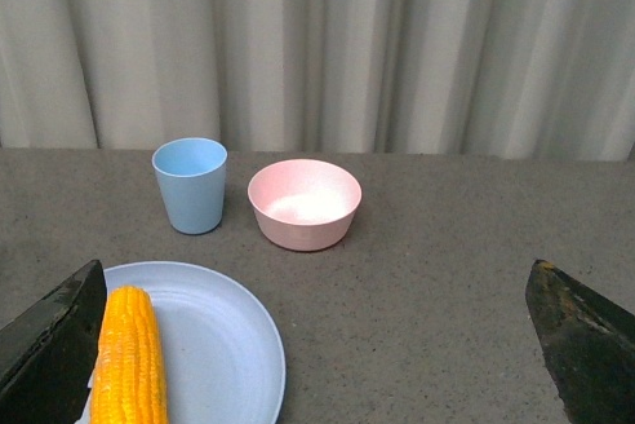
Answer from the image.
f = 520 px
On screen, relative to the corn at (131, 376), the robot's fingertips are higher.
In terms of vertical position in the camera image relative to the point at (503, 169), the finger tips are further down.
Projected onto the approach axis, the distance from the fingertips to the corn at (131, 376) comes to 14.8 cm.
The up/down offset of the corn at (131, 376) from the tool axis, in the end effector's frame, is 23.0 cm down.
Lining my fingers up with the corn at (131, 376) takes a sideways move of 9.8 cm left.
